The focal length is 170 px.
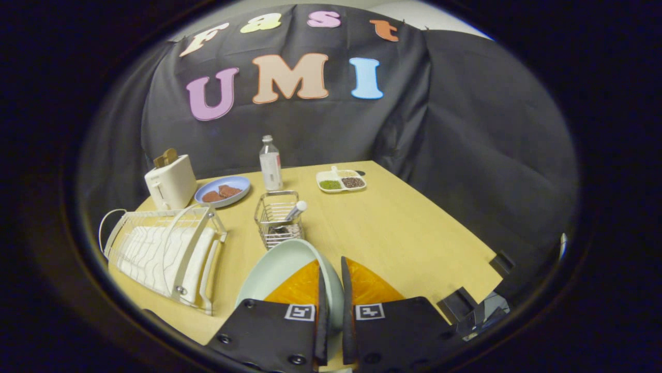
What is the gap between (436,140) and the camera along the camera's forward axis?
83.4 centimetres

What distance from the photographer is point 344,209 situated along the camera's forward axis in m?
0.442

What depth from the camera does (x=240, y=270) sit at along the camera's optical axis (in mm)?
257

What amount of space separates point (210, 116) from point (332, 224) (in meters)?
0.827

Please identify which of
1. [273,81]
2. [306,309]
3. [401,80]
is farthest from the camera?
[401,80]

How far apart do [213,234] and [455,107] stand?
48.67 inches

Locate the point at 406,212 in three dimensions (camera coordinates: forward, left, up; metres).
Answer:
(0.417, -0.191, -0.057)

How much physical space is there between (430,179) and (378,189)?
0.603 metres

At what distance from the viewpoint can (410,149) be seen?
35.84 inches

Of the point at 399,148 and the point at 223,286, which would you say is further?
the point at 399,148

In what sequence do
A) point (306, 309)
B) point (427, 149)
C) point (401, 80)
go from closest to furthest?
point (306, 309)
point (401, 80)
point (427, 149)

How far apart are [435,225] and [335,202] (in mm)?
276

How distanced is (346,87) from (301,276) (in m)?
0.905

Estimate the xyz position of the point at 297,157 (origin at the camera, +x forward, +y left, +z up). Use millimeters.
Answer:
(825, 182, 208)

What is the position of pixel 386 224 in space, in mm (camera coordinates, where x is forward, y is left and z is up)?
(378, -122, -82)

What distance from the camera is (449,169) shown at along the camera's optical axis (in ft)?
2.624

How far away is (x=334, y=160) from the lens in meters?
0.867

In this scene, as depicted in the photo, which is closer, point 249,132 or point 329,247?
point 329,247

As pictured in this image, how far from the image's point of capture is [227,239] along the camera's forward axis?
330 mm

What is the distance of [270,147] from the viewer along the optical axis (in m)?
0.469

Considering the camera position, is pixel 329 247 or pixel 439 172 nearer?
pixel 329 247

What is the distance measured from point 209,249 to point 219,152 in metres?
0.651

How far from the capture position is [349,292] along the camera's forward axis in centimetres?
8.4
